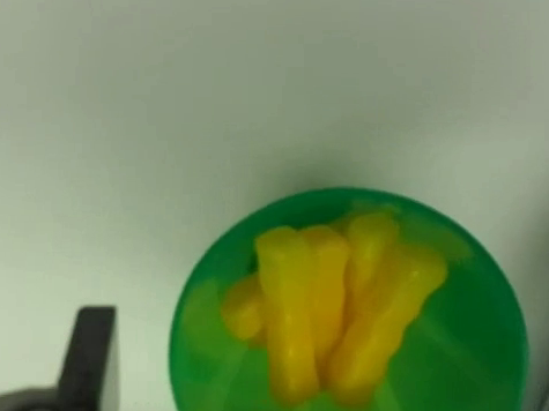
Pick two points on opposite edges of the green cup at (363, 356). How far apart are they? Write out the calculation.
Physical size ≈ 8.4 cm
Endpoints: (168, 356), (528, 356)
Size in the image = 528 - 168 = 360 px
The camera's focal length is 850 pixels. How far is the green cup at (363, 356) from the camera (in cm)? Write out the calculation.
Distance from the camera = focal length · physical size / size in the image = 850 · 8.4 / 360 = 19.8 cm
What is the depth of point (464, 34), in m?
0.245
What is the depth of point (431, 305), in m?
0.212
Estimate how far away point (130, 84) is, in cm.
25.9
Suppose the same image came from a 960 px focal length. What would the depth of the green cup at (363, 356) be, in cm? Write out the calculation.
Distance from the camera = focal length · physical size / size in the image = 960 · 8.4 / 360 = 22.4 cm
